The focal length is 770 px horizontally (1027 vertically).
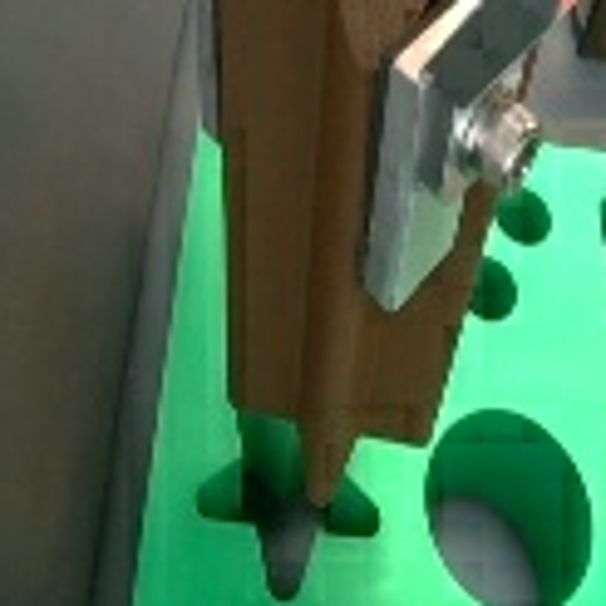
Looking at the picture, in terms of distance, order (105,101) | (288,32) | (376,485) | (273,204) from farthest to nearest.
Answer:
(105,101) > (376,485) > (273,204) > (288,32)

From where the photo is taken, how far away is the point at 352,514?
250mm

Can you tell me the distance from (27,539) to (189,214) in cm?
10.2

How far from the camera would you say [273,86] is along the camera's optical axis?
14.0 centimetres

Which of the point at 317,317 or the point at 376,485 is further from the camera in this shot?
the point at 376,485

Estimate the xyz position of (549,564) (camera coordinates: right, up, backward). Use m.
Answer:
(0.086, -0.069, -0.271)

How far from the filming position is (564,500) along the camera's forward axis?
26.0 cm

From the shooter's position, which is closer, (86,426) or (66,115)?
(86,426)

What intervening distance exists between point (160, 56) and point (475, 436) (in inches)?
8.05

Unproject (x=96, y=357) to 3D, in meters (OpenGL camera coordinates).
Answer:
(-0.079, -0.016, -0.291)

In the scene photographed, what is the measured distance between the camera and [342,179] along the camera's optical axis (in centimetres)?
13.8

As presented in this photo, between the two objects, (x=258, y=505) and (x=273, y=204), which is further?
(x=258, y=505)

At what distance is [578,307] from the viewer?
27.8 cm

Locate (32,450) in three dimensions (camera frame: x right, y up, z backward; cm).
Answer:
(-9.2, -3.8, -25.7)

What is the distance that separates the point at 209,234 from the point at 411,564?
0.113 m

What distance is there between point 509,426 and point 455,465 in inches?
0.93

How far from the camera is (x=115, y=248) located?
1.030 ft

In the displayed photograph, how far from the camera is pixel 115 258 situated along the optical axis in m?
0.313

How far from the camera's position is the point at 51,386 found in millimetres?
270

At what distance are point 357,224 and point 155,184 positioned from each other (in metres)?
0.224

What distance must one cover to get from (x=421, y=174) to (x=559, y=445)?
0.499ft

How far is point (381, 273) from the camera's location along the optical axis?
0.139 meters

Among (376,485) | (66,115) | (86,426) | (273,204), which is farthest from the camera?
(66,115)
